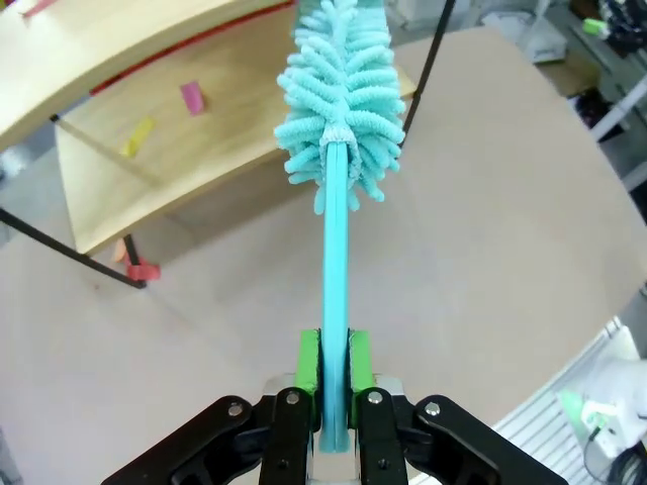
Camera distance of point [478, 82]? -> 58.1 cm.
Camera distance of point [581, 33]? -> 199.9 cm.
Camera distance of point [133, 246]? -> 47.5 cm.
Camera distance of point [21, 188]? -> 49.9 cm.
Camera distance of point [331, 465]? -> 40.6 cm.
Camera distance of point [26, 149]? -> 152.8 cm.
